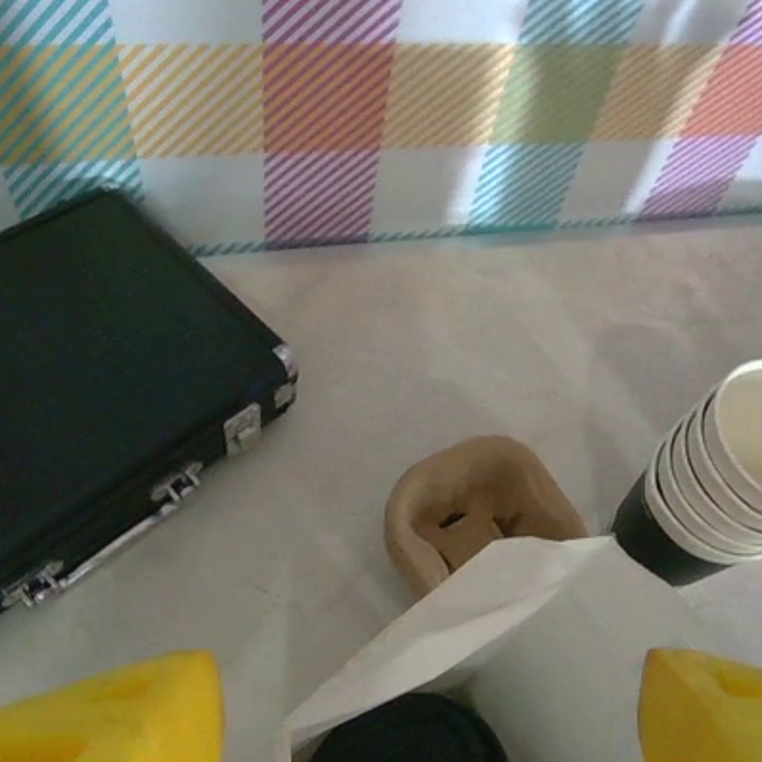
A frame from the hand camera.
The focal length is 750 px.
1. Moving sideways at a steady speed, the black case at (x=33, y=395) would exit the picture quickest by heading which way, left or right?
left
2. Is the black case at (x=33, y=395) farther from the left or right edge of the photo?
right
